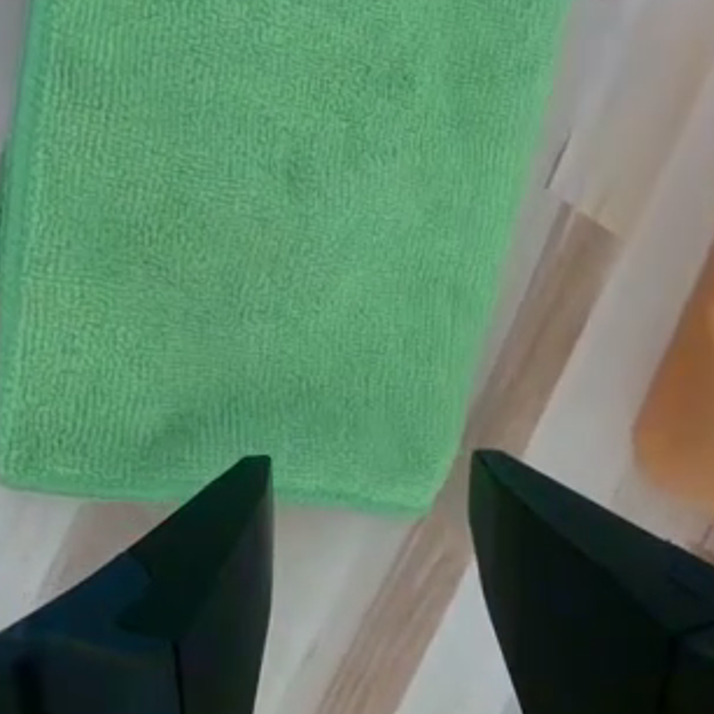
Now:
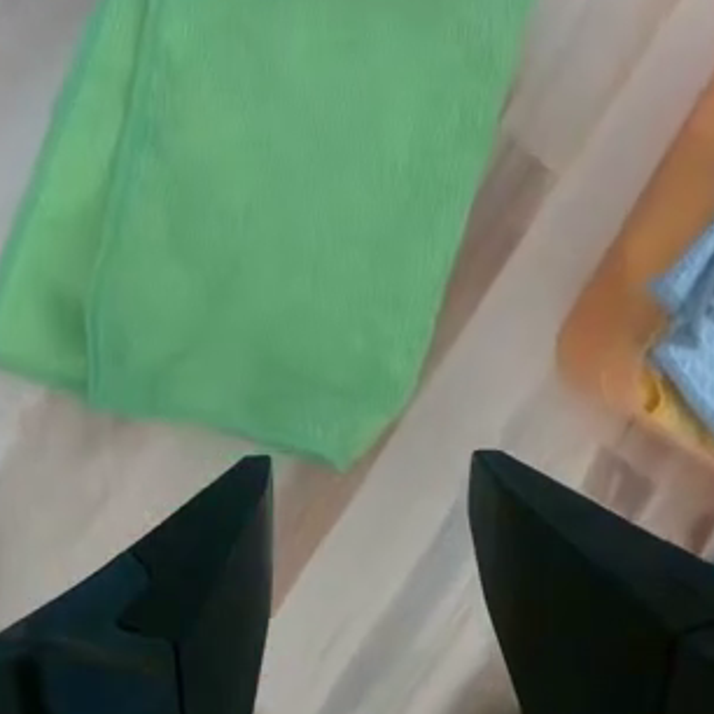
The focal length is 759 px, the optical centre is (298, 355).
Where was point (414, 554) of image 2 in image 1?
[494, 709]
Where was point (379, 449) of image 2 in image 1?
[444, 602]
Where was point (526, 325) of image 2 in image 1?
[598, 423]
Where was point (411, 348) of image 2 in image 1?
hidden
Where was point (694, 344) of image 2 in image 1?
out of view
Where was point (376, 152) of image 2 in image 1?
[420, 263]
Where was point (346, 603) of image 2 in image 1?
out of view
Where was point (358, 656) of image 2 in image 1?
out of view
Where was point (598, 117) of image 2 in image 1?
[662, 162]
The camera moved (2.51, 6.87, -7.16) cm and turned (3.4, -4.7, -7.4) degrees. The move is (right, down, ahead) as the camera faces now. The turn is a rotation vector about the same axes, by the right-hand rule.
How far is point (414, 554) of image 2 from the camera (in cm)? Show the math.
Match in image 1: (494, 709)
Lens distortion: small
With the camera's turn undone = (494, 709) rotated by (-3.4, 4.7, 7.4) degrees = (516, 802)
Parallax in y = 802 - 554 = 248 px
Pixels from centre = 802 - 355 = 447 px
Depth = (focal length · move down - pixels from centre · move ahead) / parallax = (759 · 6.87 - 447 · (-7.16)) / 248 = (5214.33 - (-3200.52)) / 248 = 8414.85 / 248 = 33.9 cm
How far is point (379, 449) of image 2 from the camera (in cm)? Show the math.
Match in image 1: (444, 602)
Lens distortion: small
With the camera's turn undone = (444, 602) rotated by (-3.4, 4.7, 7.4) degrees = (476, 679)
Parallax in y = 679 - 449 = 230 px
Pixels from centre = 679 - 355 = 324 px
Depth = (focal length · move down - pixels from centre · move ahead) / parallax = (759 · 6.87 - 324 · (-7.16)) / 230 = (5214.33 - (-2319.84)) / 230 = 7534.17 / 230 = 32.8 cm
